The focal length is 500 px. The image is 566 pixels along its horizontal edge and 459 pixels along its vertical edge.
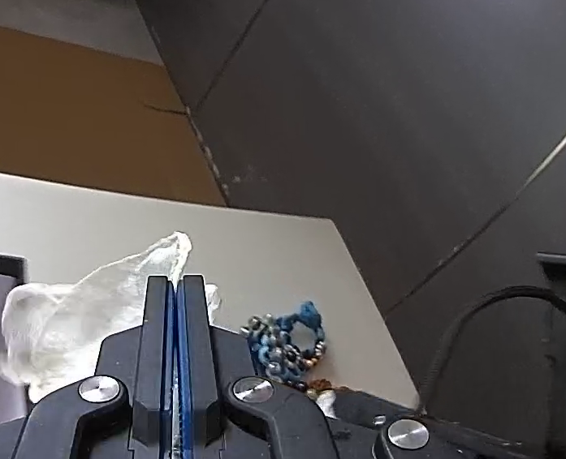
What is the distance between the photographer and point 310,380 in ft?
1.104

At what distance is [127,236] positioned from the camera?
1.050 feet

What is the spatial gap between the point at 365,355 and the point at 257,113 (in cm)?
78.5

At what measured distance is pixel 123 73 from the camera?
1234 mm

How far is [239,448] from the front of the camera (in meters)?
0.077

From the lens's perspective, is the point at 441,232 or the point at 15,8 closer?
the point at 441,232

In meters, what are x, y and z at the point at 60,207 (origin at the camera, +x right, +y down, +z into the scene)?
(-0.141, -0.012, 0.298)

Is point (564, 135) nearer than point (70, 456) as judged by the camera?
No

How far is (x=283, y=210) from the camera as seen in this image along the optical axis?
1.005 metres

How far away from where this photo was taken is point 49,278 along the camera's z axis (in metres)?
0.262

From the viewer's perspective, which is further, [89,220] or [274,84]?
[274,84]

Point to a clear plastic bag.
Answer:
[79, 315]

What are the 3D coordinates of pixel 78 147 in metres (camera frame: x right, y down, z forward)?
(-0.421, -0.167, 0.964)

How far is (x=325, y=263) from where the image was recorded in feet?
1.410

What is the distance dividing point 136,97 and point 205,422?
4.040 feet

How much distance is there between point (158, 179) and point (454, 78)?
25.33 inches

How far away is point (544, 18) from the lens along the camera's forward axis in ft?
2.031

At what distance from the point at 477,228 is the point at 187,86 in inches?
34.65
